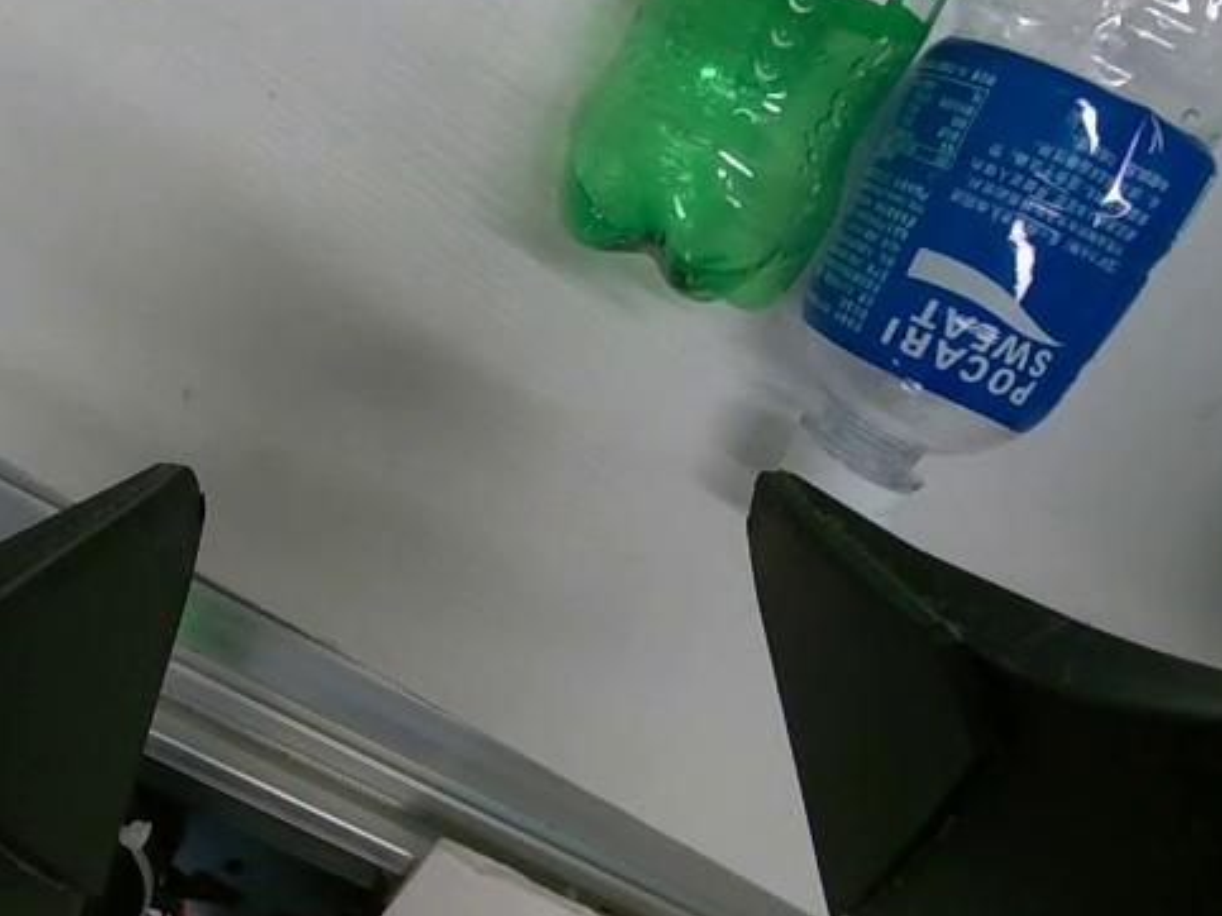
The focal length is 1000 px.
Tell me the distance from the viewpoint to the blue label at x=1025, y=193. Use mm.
~197 mm.
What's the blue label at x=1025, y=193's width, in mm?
~60 mm.
